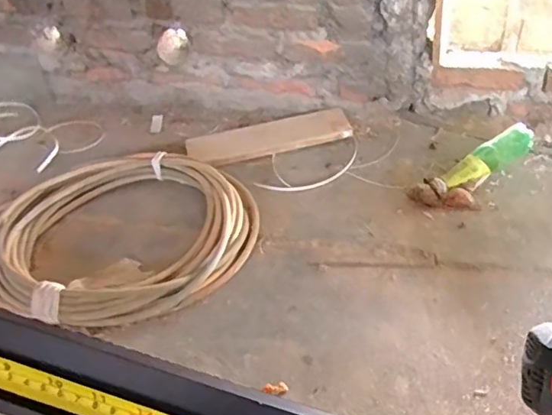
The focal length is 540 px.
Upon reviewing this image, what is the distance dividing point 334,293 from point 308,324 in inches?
2.88

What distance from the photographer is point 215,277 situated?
894 mm

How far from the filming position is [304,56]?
1191 millimetres

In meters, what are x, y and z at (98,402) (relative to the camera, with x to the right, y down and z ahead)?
(-0.088, 0.097, 0.272)

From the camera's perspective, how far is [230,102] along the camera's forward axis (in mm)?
1303

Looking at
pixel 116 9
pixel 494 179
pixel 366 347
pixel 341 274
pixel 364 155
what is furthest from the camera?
pixel 116 9

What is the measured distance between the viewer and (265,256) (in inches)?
36.87

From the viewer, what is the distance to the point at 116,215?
3.528 feet

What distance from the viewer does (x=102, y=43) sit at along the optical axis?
129.8cm

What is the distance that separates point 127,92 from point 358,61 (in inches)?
21.77

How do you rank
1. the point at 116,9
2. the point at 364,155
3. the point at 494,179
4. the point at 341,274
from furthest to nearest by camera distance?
1. the point at 116,9
2. the point at 364,155
3. the point at 494,179
4. the point at 341,274

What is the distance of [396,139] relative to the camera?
1.150 metres

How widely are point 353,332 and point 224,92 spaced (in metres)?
0.702

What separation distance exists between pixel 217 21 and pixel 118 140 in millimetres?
352

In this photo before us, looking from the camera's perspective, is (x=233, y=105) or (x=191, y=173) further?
(x=233, y=105)

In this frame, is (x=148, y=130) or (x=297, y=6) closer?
(x=297, y=6)

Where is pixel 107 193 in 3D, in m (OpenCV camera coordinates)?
(-0.328, -0.025, 1.097)

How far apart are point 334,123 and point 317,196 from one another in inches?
8.89

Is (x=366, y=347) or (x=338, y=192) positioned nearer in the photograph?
(x=366, y=347)

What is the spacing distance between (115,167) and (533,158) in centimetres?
82.3

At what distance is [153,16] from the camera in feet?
4.084

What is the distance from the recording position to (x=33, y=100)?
58.67 inches

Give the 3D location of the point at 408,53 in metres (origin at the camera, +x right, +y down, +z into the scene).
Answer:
(0.280, -0.325, 1.158)
